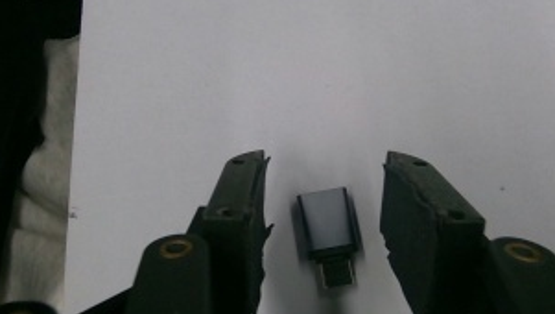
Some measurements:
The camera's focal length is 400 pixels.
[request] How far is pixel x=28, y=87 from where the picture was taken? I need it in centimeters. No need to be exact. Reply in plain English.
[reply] The range from the camera to pixel x=28, y=87 is 20cm.
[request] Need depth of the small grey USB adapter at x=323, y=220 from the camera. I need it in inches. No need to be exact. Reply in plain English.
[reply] The range from the camera to the small grey USB adapter at x=323, y=220 is 4in.
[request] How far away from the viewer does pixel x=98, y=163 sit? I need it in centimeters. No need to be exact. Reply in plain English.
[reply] Along the camera's viewing axis, pixel x=98, y=163 is 13cm out.
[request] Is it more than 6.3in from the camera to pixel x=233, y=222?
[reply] no
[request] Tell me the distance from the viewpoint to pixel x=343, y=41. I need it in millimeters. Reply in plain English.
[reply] The estimated depth of pixel x=343, y=41 from the camera is 133mm.
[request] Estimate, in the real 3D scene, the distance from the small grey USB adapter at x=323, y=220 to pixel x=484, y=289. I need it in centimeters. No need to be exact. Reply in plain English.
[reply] The Euclidean distance from the small grey USB adapter at x=323, y=220 to pixel x=484, y=289 measures 5cm.
